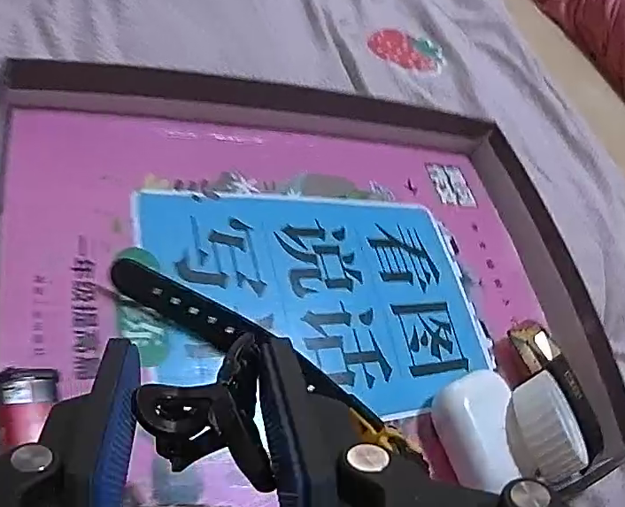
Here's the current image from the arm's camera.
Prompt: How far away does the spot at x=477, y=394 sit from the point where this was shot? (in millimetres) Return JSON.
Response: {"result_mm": 224}

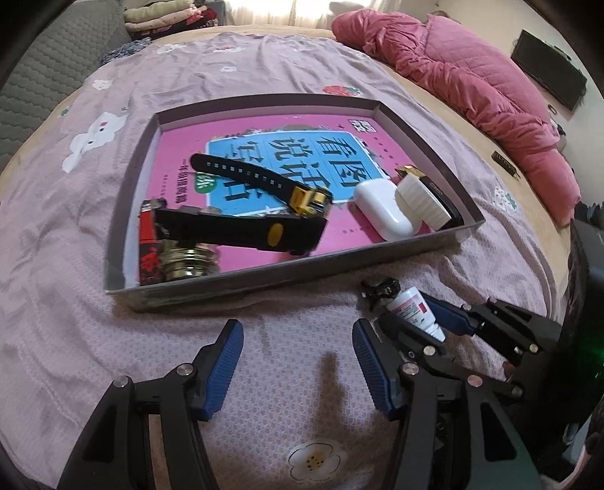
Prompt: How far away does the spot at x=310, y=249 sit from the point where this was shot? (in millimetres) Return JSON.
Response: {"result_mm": 134}

